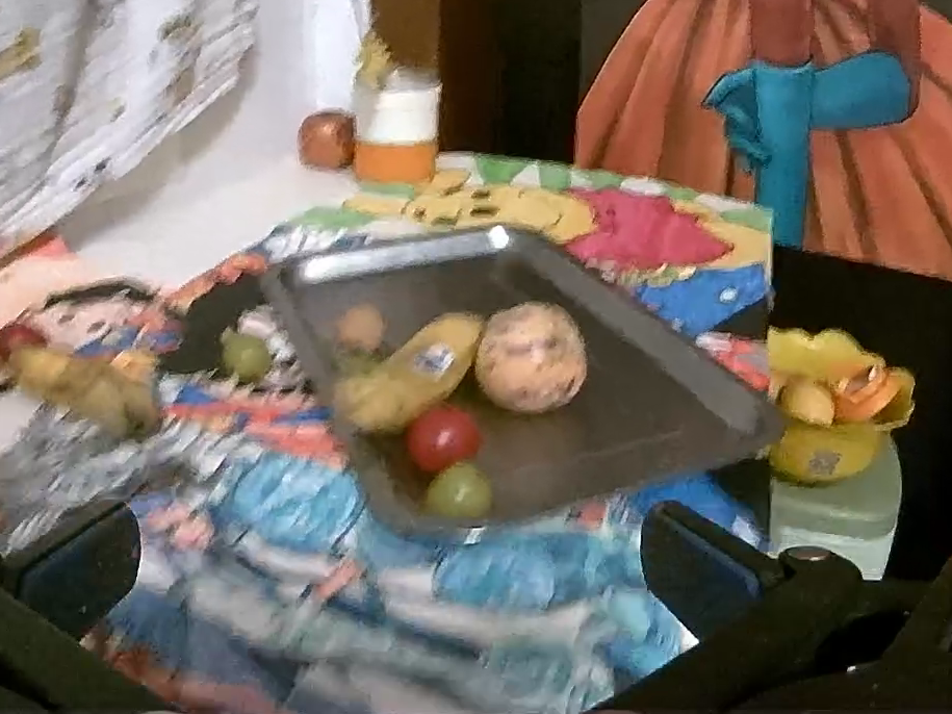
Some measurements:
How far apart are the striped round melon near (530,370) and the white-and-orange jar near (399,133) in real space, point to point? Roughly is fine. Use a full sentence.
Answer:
The direct distance between the striped round melon and the white-and-orange jar works out to 41cm.
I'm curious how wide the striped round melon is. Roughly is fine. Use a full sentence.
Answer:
To fit around the striped round melon, the fingers should spread 5cm.
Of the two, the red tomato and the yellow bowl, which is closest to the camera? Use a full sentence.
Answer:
The red tomato and the yellow bowl differ in depth, and the closer of them is the red tomato.
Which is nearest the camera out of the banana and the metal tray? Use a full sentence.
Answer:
The nearer to the camera, of the banana and the metal tray, is the banana.
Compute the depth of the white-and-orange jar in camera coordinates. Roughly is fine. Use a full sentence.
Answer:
Seen from the camera, the white-and-orange jar lies at a depth of 71cm.
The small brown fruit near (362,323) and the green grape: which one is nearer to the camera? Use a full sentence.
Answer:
Between the small brown fruit near (362,323) and the green grape, the one closer to the camera is the green grape.
